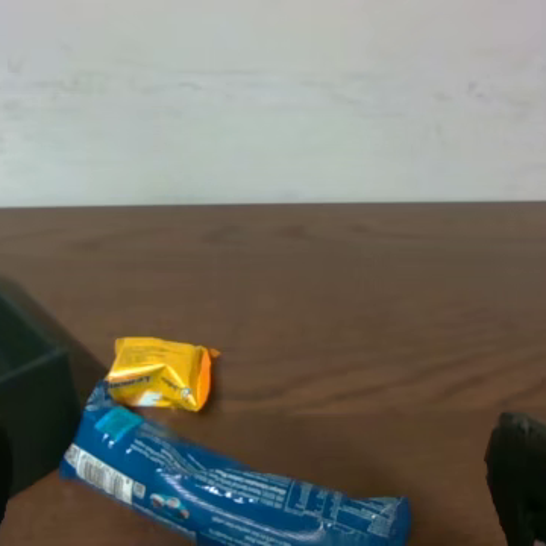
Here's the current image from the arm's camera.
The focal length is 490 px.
required jaw opening for the yellow packet at 156,378 (millimetres): 41
the yellow packet at 156,378 long side (millimetres): 62
the yellow packet at 156,378 observed depth (millimetres): 308
